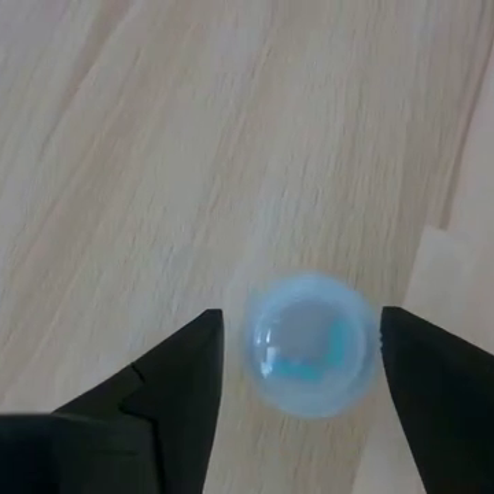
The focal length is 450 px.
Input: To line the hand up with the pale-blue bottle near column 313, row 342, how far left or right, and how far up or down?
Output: About 0.8 cm to the right and 2.6 cm down.
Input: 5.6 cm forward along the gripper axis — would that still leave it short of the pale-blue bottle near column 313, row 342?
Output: No
